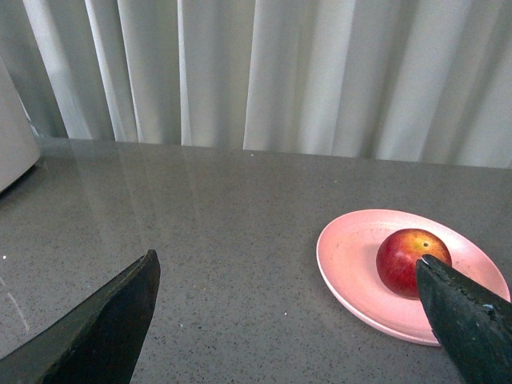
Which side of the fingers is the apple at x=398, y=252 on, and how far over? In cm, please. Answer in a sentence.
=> To line the gripper up with the apple at x=398, y=252, it needs to move 16 cm right.
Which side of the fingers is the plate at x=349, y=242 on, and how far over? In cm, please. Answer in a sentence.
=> To line the gripper up with the plate at x=349, y=242, it needs to move 13 cm right.
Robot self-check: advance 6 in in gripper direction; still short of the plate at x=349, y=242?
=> yep
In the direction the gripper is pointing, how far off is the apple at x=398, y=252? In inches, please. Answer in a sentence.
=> Only counting the approach direction, the apple at x=398, y=252 is forward of the fingertip plane by 8 in.
